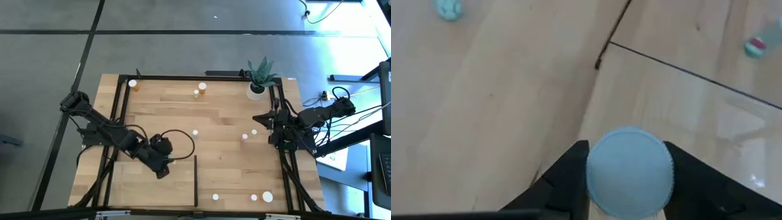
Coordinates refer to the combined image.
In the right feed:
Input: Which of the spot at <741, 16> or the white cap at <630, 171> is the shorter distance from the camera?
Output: white cap at <630, 171>
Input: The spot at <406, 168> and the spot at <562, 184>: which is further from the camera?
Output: spot at <406, 168>
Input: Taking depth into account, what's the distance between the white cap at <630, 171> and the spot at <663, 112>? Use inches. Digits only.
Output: 6.5
